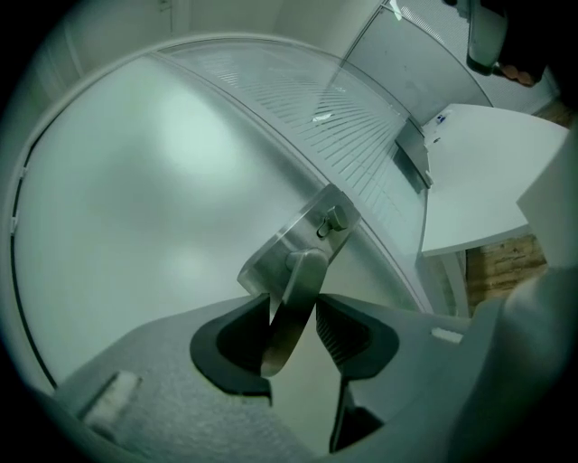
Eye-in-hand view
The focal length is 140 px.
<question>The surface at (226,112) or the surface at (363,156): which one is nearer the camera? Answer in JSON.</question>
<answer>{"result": "surface at (226,112)"}</answer>
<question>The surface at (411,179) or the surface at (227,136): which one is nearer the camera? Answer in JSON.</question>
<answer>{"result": "surface at (227,136)"}</answer>
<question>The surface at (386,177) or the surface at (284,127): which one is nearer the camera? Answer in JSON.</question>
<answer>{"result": "surface at (284,127)"}</answer>
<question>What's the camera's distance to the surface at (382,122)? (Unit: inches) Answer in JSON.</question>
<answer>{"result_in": 19.3}</answer>
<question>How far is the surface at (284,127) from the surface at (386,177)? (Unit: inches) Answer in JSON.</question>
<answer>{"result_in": 12.1}</answer>
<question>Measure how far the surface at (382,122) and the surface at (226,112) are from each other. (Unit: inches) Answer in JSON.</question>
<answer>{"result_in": 27.7}</answer>
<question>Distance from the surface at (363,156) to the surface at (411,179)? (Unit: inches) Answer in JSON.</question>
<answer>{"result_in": 11.6}</answer>
